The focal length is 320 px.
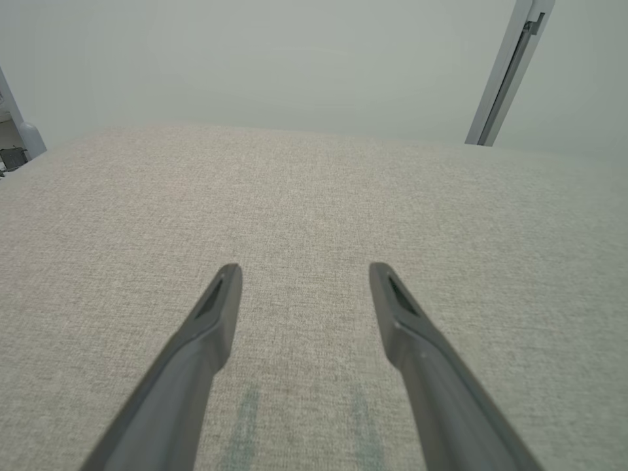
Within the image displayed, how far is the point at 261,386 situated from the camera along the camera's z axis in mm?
148

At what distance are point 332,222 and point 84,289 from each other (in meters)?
0.160

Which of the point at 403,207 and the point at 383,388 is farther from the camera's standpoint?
the point at 403,207

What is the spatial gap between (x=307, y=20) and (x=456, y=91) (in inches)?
11.46

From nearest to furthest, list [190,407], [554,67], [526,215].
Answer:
[190,407], [526,215], [554,67]

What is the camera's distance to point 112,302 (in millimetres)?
177

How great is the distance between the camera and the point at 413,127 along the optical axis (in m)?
0.624

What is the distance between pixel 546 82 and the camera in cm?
56.1

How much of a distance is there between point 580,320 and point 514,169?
0.186 meters

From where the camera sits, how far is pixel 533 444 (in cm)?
13.5

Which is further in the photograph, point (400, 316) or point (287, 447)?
point (287, 447)

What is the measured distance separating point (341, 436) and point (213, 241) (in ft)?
0.452

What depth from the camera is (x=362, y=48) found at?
1.726 feet

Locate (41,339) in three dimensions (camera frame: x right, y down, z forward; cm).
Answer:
(-13.9, 5.3, 15.9)

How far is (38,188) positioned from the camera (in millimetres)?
269

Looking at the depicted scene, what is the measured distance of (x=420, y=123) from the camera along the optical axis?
61.8 cm

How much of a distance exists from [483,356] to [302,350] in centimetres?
9.1

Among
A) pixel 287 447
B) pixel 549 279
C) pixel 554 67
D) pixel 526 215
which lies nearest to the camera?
pixel 287 447

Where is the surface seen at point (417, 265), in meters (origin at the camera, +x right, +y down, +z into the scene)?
(0.065, 0.019, 0.205)

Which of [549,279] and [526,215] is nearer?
[549,279]

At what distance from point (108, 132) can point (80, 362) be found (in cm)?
32.1

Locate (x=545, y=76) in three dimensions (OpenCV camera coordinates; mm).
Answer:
(411, -282, 555)

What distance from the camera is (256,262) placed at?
7.95 inches
